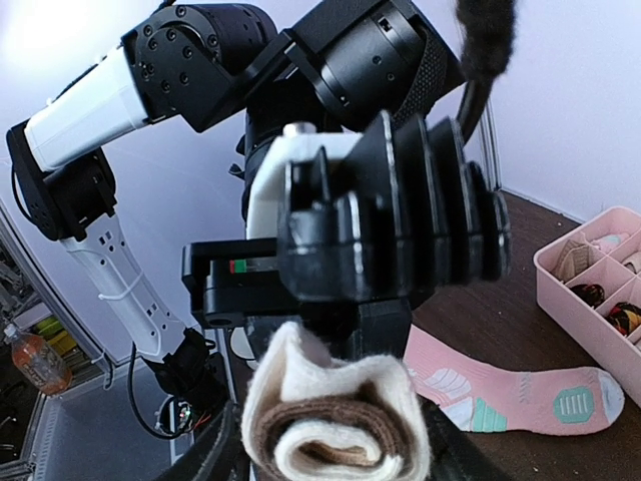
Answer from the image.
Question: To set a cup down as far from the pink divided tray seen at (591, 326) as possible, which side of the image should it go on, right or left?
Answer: left

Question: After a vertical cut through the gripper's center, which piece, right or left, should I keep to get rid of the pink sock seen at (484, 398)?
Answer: left

